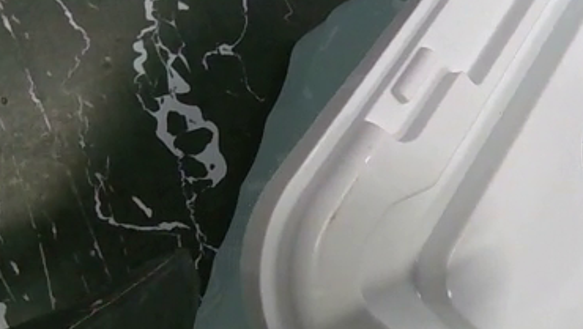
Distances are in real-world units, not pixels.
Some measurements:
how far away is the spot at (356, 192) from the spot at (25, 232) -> roughly 17.2 centimetres
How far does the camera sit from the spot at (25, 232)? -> roughly 27.4 centimetres
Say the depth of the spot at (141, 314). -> roughly 12.3 centimetres
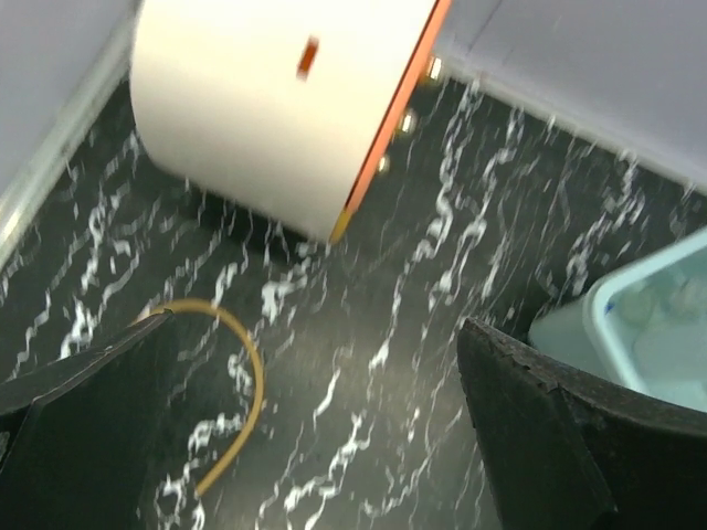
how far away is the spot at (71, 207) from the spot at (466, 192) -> roughly 43.0 centimetres
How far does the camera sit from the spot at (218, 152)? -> roughly 33.9 centimetres
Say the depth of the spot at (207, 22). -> roughly 28.7 centimetres
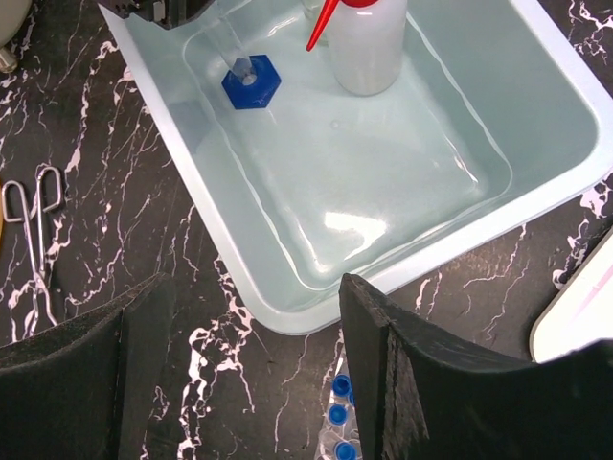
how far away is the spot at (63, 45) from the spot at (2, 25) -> roughly 5.8 centimetres
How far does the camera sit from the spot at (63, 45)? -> roughly 44.1 centimetres
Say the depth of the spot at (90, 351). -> roughly 8.0 centimetres
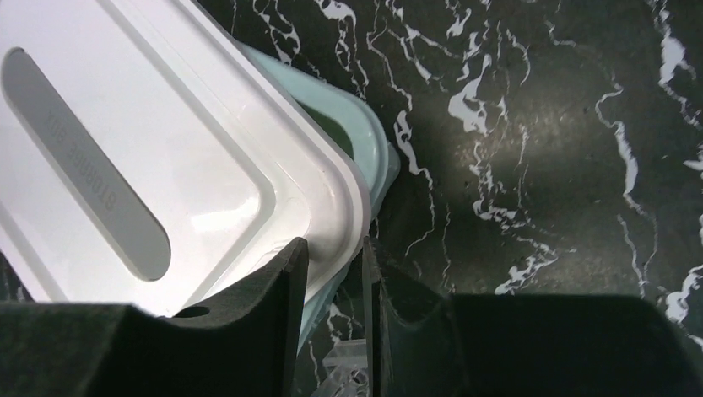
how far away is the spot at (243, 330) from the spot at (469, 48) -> roughly 27.4 centimetres
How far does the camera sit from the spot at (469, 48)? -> roughly 27.4 centimetres
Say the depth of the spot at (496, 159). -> roughly 27.4 centimetres
